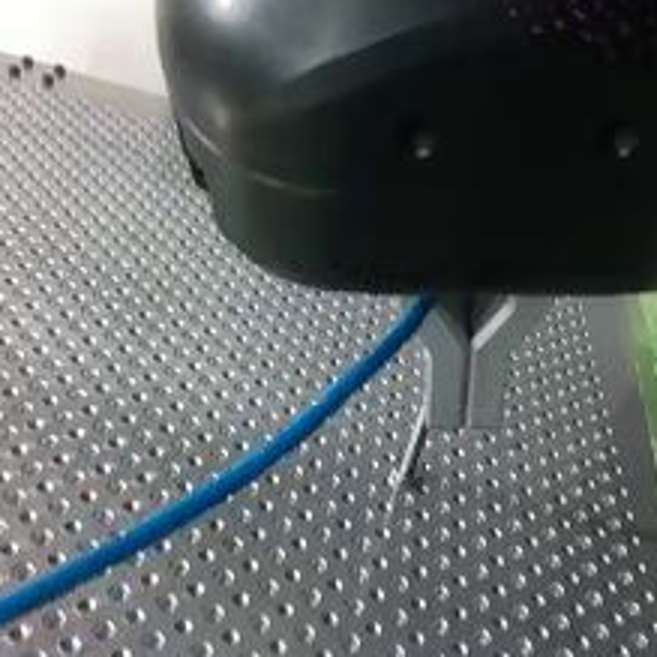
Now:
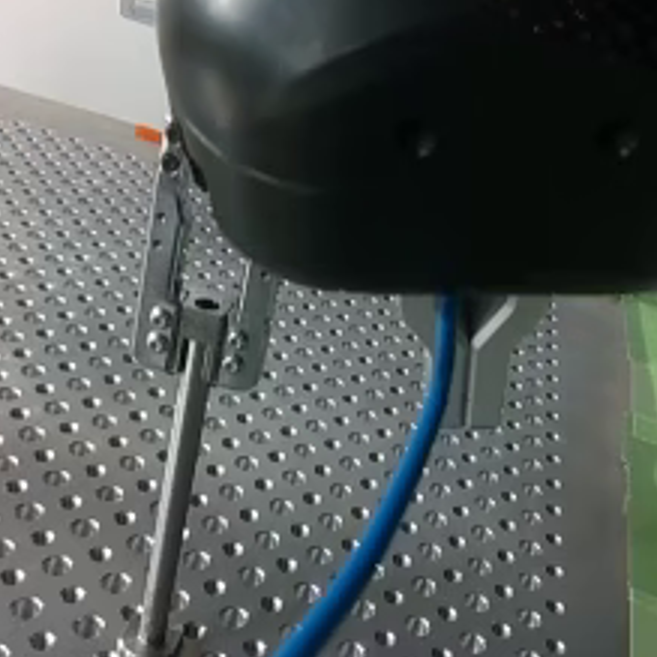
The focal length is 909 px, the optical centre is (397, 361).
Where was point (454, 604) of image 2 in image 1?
[555, 450]
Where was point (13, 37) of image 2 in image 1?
[50, 14]
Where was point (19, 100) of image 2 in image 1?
[137, 99]
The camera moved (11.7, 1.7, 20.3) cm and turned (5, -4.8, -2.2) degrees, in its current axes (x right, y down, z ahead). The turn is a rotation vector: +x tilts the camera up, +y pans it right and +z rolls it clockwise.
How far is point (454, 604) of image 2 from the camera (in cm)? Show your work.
Match in image 1: (555, 450)
Lens distortion: small
Corrected for the turn = (555, 450) rotated by (-5, 4.8, 2.2) degrees = (632, 541)
Disparity in x = 632 − 454 = 178 px
Pixels from centre = 632 − 397 = 235 px
Depth = (focal length × move right − pixels from centre × move ahead) ÷ disparity = (909 × 11.7 − 235 × 20.3) ÷ 178 = (10635.3 − 4770.5) ÷ 178 = 5864.8 ÷ 178 = 32.9 cm
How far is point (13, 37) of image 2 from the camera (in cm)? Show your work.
Match in image 1: (50, 14)
Lens distortion: small
Corrected for the turn = (50, 14) rotated by (-5, 4.8, 2.2) degrees = (154, 99)
Disparity in x = 154 − 13 = 141 px
Pixels from centre = 154 − 397 = -243 px
Depth = (focal length × move right − pixels from centre × move ahead) ÷ disparity = (909 × 11.7 − (-243) × 20.3) ÷ 141 = (10635.3 − (-4932.9)) ÷ 141 = 15568.2 ÷ 141 = 110.4 cm
